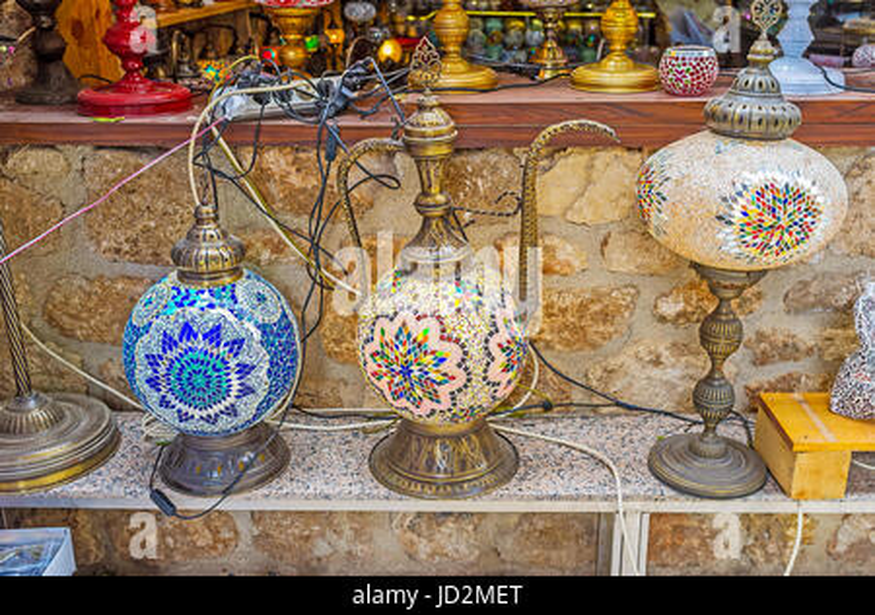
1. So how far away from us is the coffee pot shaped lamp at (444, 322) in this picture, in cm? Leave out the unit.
131.5
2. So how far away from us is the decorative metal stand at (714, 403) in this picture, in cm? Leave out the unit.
141.9
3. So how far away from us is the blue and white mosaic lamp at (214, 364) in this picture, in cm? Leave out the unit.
134.0
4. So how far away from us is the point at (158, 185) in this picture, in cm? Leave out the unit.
149.4
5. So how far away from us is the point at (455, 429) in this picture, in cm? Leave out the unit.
141.0
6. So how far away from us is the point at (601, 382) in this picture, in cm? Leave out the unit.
157.1
